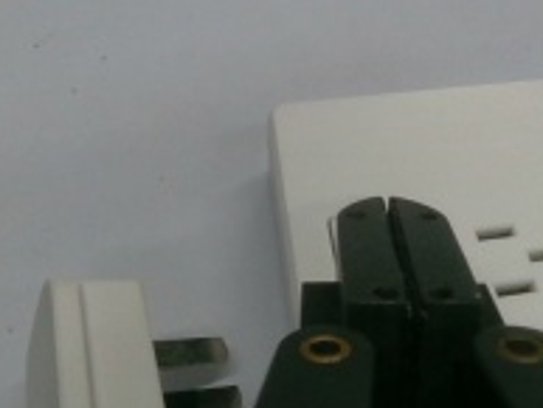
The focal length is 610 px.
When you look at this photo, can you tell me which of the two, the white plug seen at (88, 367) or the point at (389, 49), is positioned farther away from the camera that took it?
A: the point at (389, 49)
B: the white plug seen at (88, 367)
A
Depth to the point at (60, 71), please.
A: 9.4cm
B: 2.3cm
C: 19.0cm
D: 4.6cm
C
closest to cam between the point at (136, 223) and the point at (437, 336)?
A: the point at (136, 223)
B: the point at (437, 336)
B
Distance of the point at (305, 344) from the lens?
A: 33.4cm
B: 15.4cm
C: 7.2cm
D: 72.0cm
C
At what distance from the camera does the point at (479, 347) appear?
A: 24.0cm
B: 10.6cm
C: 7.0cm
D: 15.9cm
C
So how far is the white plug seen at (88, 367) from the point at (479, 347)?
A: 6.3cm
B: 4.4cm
A
